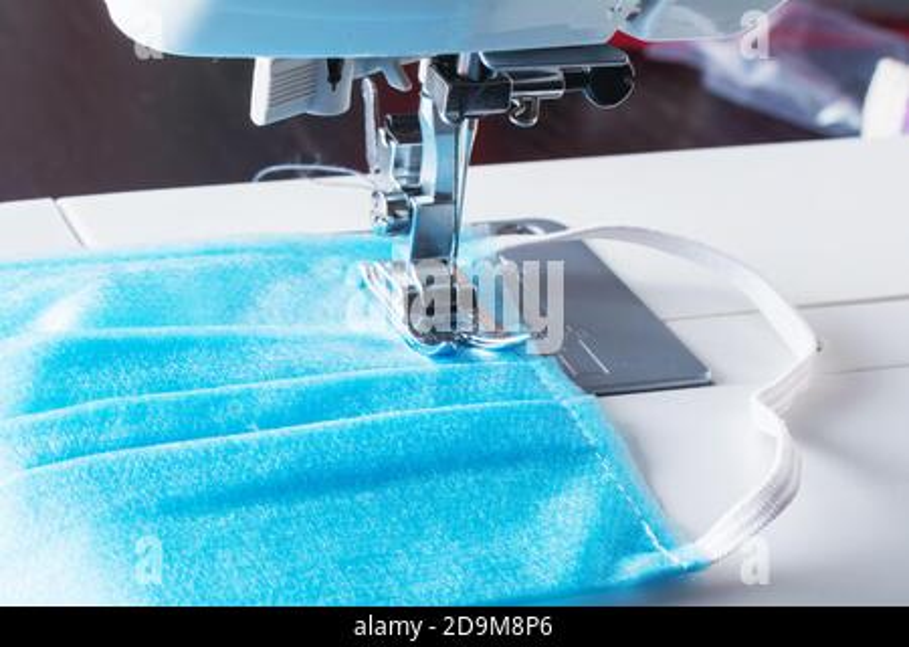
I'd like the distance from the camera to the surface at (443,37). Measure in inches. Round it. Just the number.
17

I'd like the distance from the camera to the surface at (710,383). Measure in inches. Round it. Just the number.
19

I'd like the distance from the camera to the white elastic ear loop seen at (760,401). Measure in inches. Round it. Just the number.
19

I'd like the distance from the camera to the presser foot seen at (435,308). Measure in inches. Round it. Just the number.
19

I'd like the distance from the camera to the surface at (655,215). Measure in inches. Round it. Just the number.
22

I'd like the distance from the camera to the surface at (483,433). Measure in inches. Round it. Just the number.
18

